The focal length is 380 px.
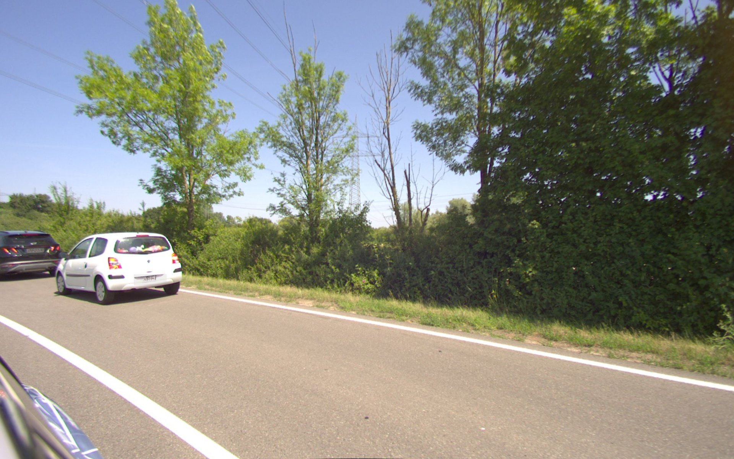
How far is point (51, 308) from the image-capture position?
7748 millimetres

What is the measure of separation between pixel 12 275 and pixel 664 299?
57.6ft

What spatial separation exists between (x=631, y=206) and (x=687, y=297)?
1.49m

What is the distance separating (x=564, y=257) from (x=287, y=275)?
6.94 meters

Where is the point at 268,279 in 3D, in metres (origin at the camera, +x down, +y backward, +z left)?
(1.48, -11.29, 2.75)

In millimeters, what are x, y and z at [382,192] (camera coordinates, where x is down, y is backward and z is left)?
(-973, -10709, -594)

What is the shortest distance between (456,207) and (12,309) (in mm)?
9400

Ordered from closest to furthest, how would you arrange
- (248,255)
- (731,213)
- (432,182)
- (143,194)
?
(731,213) → (432,182) → (248,255) → (143,194)

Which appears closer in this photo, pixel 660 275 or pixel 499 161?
pixel 660 275

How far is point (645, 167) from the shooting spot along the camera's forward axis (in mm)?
5837

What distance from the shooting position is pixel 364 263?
32.5ft

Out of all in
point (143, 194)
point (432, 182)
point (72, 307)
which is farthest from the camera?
point (143, 194)

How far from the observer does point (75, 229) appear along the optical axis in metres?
21.9

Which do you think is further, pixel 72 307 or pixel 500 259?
pixel 72 307

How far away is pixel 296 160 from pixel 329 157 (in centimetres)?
103

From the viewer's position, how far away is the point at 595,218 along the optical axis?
20.2 feet

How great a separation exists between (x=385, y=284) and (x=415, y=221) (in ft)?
5.79

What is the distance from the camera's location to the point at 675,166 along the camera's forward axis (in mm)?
5721

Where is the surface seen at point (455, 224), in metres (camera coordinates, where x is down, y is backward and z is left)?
(-0.08, -8.40, -2.07)

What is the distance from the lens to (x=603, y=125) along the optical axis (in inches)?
249

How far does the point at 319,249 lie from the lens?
10.9 meters

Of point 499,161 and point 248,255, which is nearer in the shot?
point 499,161

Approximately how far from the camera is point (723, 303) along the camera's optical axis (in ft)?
16.0
